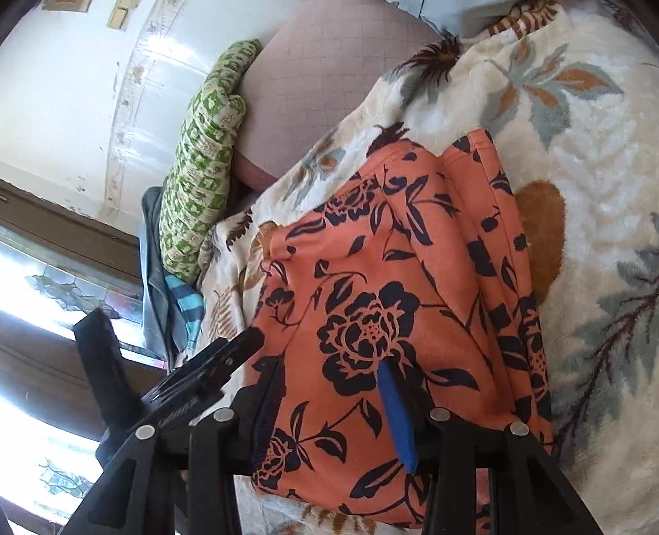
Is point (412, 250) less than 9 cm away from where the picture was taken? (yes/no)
No

